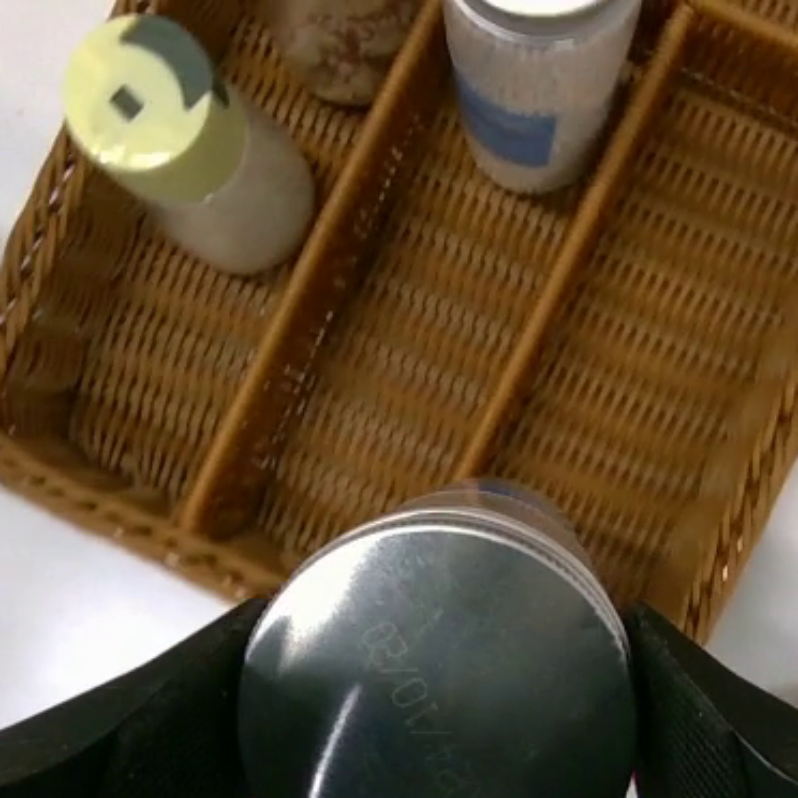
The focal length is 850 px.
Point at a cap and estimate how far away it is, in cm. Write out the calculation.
Location: (153, 116)
Opposite edges: (99, 165), (207, 57)
Apparent size = sqrt((207 - 99)**2 + (165 - 57)**2) = 153 px
Real size ~ 4.6 cm
Depth = focal length * real size / apparent size = 850 * 4.6 / 153 = 25.6 cm
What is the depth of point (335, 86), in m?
0.343
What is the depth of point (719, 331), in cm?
35.3
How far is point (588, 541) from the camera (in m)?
0.357
